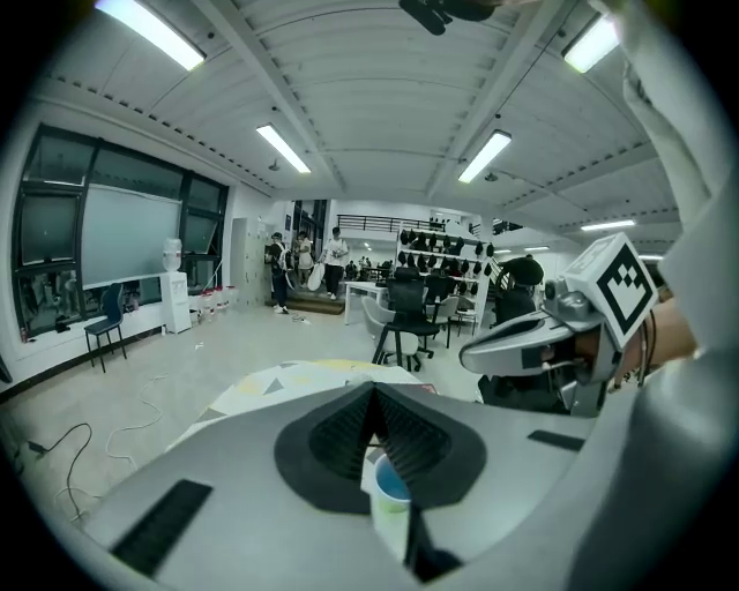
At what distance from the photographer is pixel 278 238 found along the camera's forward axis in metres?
3.253

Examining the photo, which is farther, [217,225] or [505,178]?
[217,225]

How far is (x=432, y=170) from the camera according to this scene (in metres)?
2.566

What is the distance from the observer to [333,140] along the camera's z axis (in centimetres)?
199.0

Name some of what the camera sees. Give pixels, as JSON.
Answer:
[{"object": "cup", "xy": [390, 495]}]

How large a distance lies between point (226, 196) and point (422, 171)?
3886mm

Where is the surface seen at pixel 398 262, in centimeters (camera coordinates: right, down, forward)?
(57.6, -67.8, 329.5)

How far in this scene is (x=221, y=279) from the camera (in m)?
2.978

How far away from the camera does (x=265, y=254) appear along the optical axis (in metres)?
3.437

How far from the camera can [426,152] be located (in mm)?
2107

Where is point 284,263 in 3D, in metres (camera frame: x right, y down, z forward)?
(-1.638, -0.658, 3.151)

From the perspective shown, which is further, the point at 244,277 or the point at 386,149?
the point at 244,277

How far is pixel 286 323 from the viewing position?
279.4cm

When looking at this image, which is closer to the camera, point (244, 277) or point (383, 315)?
point (383, 315)

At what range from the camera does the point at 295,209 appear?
466.0cm

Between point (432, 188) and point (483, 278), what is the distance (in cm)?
210.5

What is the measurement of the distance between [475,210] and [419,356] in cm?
349.1

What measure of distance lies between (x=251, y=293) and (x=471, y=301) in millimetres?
4457
